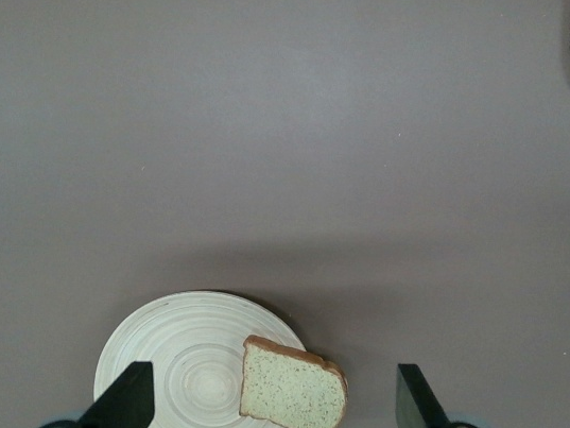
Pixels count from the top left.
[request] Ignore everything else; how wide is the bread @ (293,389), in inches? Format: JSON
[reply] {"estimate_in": 5.4}
